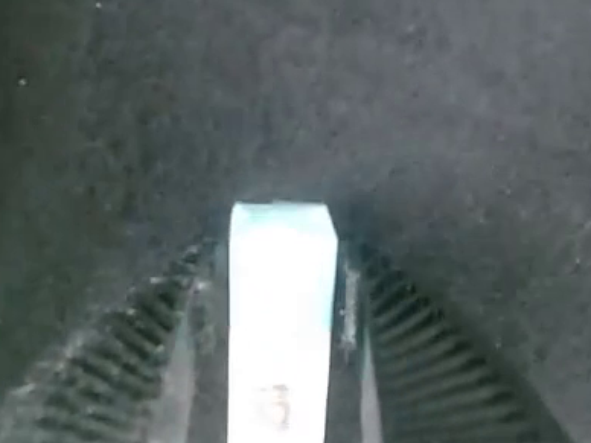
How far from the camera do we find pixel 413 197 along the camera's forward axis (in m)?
0.12

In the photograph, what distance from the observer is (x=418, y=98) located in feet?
0.37

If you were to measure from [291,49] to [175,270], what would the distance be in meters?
0.04

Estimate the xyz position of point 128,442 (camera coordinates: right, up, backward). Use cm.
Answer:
(-2.1, -2.7, -8.7)

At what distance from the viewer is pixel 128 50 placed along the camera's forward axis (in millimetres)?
111

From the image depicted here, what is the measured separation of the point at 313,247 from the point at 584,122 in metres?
0.05

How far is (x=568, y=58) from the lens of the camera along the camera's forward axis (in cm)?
11.1

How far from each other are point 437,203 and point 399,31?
31 mm

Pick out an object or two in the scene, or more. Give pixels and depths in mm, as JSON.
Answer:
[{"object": "pale blue block", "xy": [279, 378], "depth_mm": 129}]

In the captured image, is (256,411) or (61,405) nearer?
(61,405)

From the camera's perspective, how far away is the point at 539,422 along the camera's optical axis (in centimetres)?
8.8

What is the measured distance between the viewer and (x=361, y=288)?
0.12 meters

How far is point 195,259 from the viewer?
0.12m

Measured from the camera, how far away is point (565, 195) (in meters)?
0.12

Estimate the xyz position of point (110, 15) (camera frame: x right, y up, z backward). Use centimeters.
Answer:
(-2.9, 3.3, -10.8)

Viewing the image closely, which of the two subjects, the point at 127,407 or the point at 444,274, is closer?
the point at 127,407
